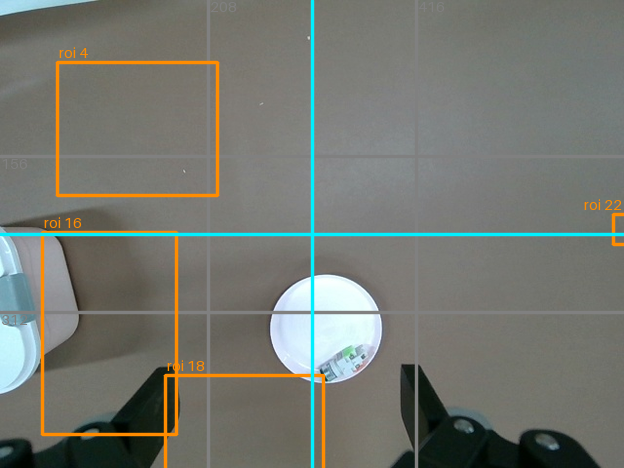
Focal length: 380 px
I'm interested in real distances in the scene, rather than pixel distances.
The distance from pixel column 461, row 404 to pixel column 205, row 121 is 64.5 cm.
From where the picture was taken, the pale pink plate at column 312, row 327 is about 63.2 cm away.
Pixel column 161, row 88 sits 60.6 cm from the camera.
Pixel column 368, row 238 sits 62.6 cm from the camera.
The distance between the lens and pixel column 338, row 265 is 63.0 cm.
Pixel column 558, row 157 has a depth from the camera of 61.3 cm.
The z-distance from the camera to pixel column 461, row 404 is 65.0 cm.
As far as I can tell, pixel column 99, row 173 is 61.8 cm from the camera.
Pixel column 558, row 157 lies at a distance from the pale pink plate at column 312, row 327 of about 49.2 cm.
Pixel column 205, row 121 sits 61.0 cm from the camera.
